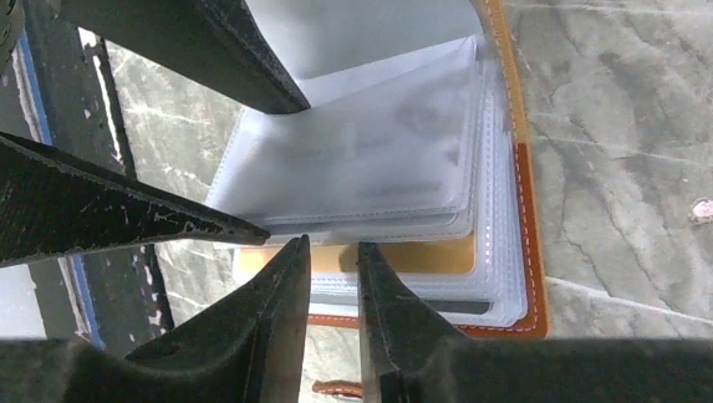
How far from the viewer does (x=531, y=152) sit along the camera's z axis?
0.15m

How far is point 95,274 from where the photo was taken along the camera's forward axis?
0.29 m

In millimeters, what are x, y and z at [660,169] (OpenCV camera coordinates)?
(78, -8, 138)

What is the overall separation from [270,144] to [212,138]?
69 mm

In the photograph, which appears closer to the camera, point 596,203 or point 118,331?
point 596,203

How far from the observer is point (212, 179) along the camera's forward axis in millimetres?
231

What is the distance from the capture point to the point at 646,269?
5.65 inches

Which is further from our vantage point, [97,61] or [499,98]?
[97,61]

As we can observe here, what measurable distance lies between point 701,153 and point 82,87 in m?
0.27

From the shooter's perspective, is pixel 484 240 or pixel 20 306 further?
pixel 20 306

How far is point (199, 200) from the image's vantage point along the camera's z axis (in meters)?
0.24

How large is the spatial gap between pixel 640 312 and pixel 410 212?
0.229ft

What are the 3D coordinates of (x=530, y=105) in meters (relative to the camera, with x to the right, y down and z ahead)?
(0.049, -0.027, 0.152)

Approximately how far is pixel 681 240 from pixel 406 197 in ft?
0.23

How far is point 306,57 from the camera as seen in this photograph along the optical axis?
16.5cm

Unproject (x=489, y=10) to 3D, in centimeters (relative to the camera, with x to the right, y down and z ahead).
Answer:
(3.6, -5.2, 14.5)

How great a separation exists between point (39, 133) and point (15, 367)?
308 millimetres

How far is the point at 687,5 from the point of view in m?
0.13

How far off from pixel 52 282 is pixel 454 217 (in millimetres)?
272

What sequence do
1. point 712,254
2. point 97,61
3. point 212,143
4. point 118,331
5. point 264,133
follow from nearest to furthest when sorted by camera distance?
point 712,254, point 264,133, point 212,143, point 97,61, point 118,331

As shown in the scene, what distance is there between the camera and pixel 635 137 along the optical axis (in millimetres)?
139

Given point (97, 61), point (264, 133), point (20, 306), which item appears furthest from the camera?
point (20, 306)

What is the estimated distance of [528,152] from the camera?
0.507ft
